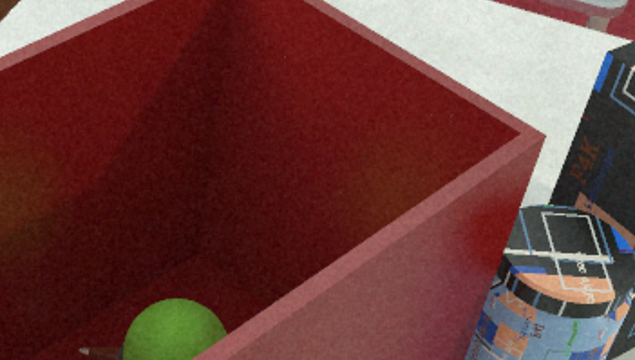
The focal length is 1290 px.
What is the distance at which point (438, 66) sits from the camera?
1.037 metres

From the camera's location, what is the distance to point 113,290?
0.770 m

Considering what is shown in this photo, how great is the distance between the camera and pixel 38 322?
0.726 meters

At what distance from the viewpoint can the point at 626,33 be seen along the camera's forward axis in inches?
112.10

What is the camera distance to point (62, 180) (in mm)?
670

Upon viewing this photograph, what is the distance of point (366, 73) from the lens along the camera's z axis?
2.173 feet

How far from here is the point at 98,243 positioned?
73.0 centimetres
